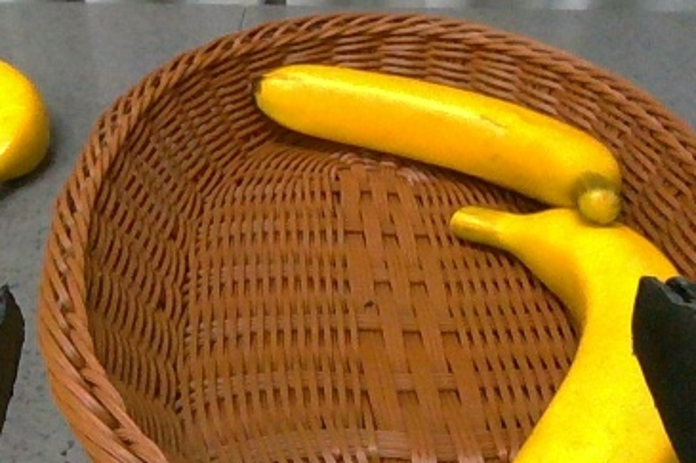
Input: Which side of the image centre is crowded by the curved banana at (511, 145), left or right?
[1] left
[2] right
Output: 2
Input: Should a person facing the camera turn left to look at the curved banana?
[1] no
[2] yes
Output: 2
